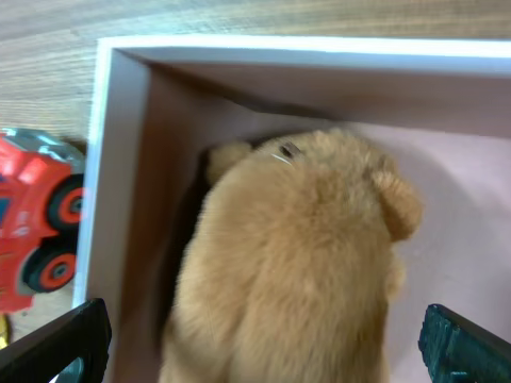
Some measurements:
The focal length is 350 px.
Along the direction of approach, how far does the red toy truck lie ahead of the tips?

About 76 mm along the axis.

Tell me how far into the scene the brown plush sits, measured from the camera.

Looks like 93 mm.

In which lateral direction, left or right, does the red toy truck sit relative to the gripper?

The answer is left.

